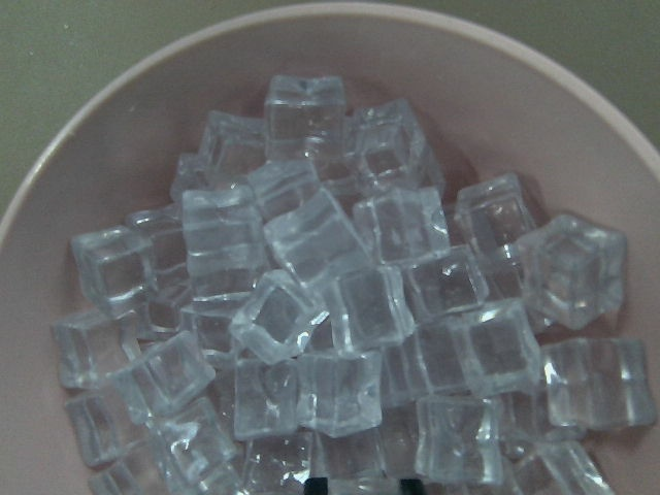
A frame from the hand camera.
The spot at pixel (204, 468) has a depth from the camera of 16.1 cm.
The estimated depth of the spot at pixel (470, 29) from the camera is 11.6 cm.
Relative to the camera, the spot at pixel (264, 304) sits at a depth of 15.4 cm.
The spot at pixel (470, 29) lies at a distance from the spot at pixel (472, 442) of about 11.8 cm.
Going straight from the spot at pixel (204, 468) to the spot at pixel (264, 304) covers 6.0 cm.
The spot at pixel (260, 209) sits 15.4 cm from the camera.
